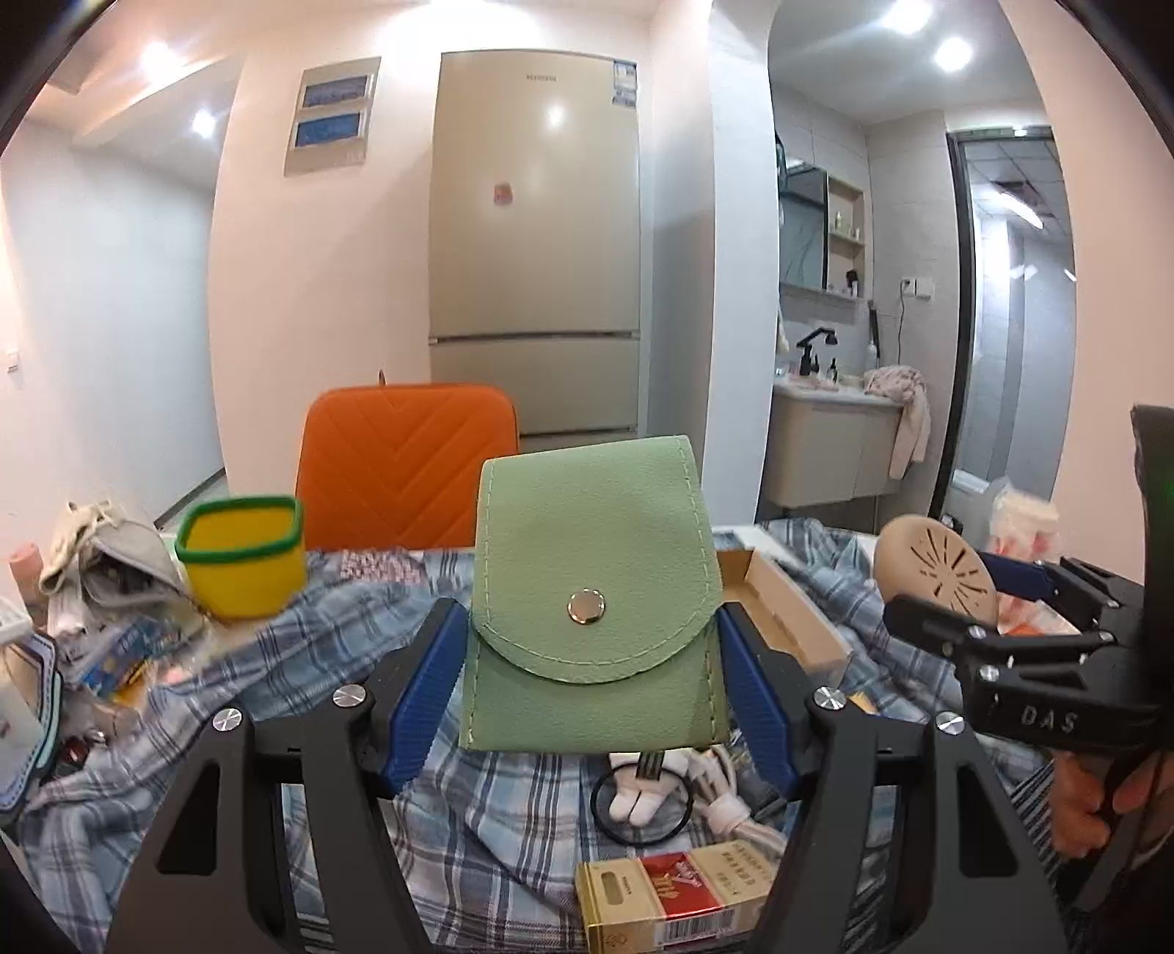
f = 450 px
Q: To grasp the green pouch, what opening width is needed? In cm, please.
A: ~6.6 cm
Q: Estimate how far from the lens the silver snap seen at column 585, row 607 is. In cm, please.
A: ~11.1 cm
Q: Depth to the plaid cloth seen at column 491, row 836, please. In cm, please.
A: ~18.2 cm
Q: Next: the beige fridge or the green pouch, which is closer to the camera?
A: the green pouch
